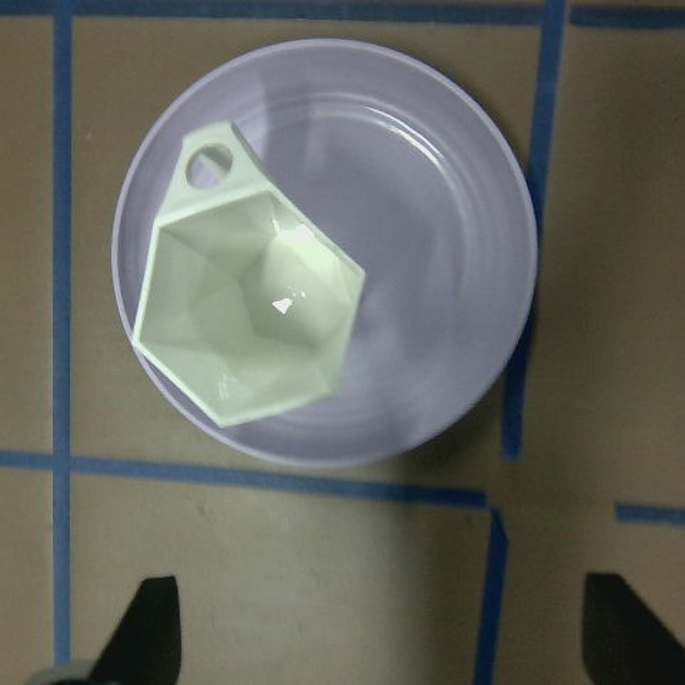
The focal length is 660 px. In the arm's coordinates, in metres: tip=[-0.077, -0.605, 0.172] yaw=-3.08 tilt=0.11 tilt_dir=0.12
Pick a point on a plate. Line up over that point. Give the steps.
Plate: pixel (376, 143)
Going straight down, the gripper lands at: (397, 424)
Gap right in the picture ≈ -0.012 m
Gap up in the picture ≈ 0.136 m
Picture right, in the arm's axes = (cos(yaw), sin(yaw)) = (cos(-3.08), sin(-3.08)) = (-0.998, -0.062)
Picture up, in the arm's axes = (-sin(yaw), cos(yaw)) = (0.062, -0.998)
Move = gap right × picture right + gap up × picture up = -0.012 × (-0.998, -0.062) + 0.136 × (0.062, -0.998) = (0.020, -0.135) m
Goal = tip + move = (-0.077, -0.605) + (0.020, -0.135) = (-0.057, -0.740) m
Distance to move = √(0.020² + (-0.135)²) = 0.136 m
Lined up before the move (within 0.02 m)? 0.136 ≥ 0.02, so no
